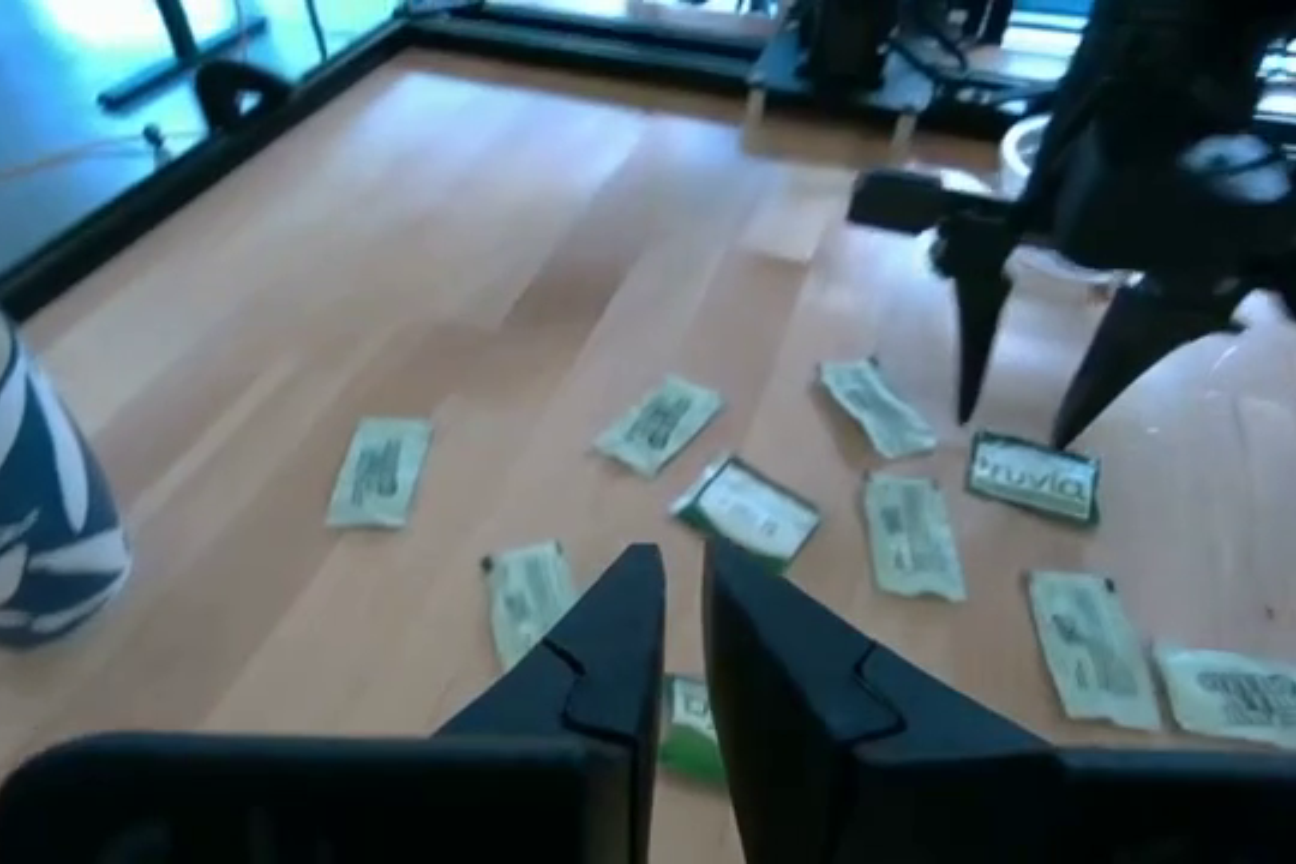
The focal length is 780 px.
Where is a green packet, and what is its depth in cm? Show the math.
Pixel: (690, 745)
Edges: (692, 678), (692, 778)
Apparent span = 778 − 678 = 100 px
Physical span ≈ 3.4 cm
Distance from the camera = focal length × physical span / apparent span = 780 × 3.4 / 100 = 26.5 cm
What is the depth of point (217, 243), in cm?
46.7
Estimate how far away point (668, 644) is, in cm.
28.5
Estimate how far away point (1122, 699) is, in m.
0.266
